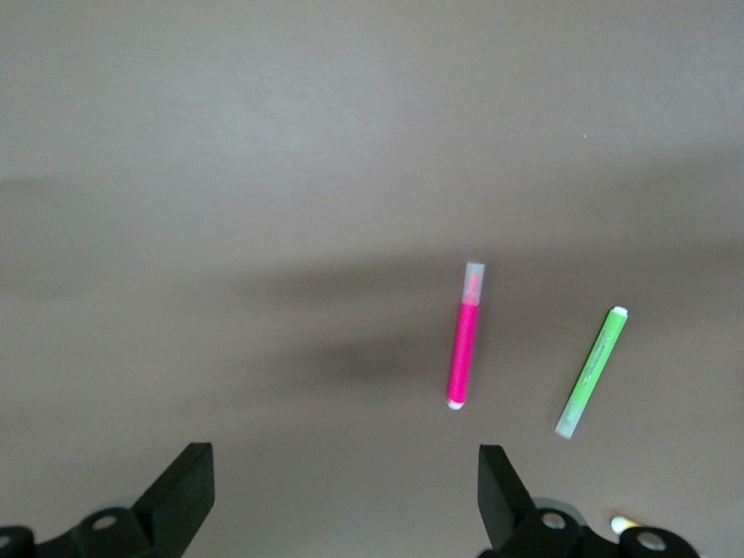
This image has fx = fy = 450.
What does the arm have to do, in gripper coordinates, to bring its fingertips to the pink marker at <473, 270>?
Right: 93 millimetres; up: 54 millimetres; forward: 225 millimetres
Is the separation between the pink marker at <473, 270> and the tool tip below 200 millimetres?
No
